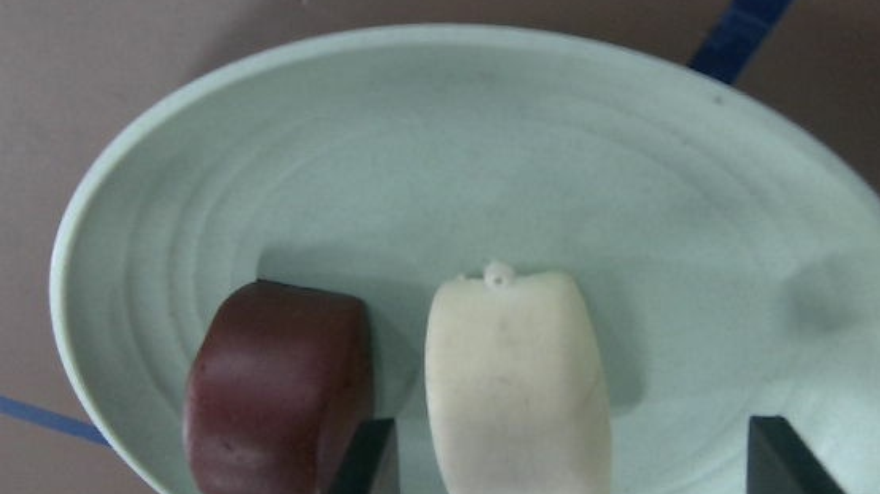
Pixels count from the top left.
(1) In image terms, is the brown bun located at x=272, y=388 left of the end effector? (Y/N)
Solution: Y
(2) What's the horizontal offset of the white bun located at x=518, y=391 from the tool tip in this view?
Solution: 1.1 cm left
